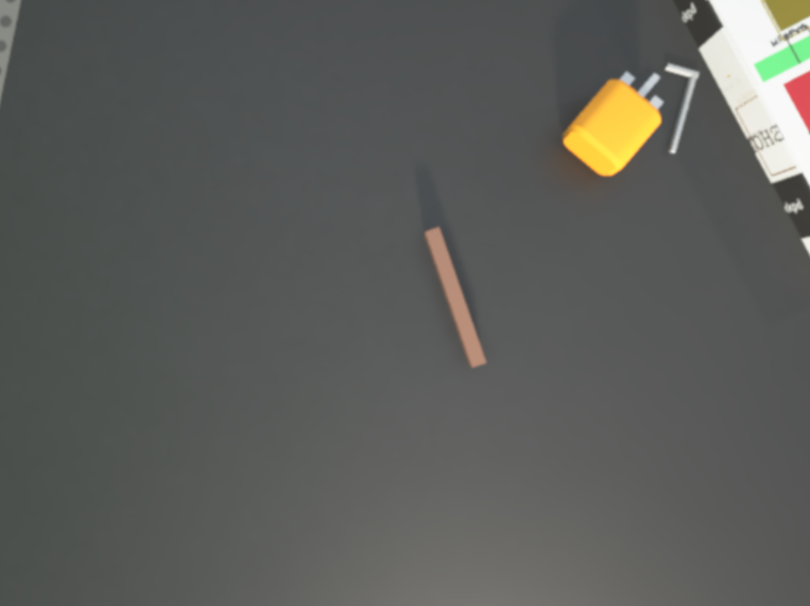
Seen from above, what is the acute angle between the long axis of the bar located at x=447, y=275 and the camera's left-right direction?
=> Approx. 71°.
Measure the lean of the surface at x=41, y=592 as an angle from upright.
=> Approx. 90°.
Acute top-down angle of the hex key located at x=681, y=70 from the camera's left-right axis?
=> Approx. 74°.
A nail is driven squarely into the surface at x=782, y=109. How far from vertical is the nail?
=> Approx. 0°.
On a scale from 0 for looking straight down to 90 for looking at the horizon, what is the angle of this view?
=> Approx. 1°.
